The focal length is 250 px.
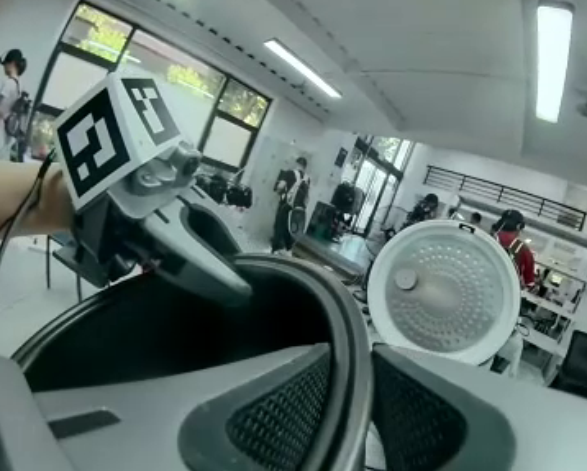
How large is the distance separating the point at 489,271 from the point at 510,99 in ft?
8.625

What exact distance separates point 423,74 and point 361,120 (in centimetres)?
203.9

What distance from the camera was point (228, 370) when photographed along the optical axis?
0.272ft

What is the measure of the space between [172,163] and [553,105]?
7.586 feet

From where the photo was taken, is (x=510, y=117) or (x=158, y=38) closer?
(x=510, y=117)

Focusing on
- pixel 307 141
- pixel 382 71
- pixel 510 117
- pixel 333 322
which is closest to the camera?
pixel 333 322

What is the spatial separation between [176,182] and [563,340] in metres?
3.587

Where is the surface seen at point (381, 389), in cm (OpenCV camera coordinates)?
(3.4, 6.6, 9.0)

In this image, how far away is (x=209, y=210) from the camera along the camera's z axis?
23.1 cm

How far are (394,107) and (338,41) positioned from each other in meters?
1.454

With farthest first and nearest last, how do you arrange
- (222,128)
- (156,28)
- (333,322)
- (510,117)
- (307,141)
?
(307,141), (222,128), (156,28), (510,117), (333,322)

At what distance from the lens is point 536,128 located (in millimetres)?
1731

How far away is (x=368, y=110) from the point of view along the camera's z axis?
11.951 ft

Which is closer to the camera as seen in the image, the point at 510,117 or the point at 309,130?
the point at 510,117

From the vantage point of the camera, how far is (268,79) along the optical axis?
156.70 inches

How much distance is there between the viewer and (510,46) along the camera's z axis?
109.9 centimetres

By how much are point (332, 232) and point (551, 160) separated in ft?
13.597

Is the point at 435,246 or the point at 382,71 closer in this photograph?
the point at 435,246

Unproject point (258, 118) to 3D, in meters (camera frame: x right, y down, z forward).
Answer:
(-0.713, -2.124, 4.372)

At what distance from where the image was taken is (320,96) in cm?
415.6

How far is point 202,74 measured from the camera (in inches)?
142.38

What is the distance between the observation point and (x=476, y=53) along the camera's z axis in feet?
4.559

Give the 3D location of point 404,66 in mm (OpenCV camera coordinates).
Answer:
(1118, -1855, 2152)
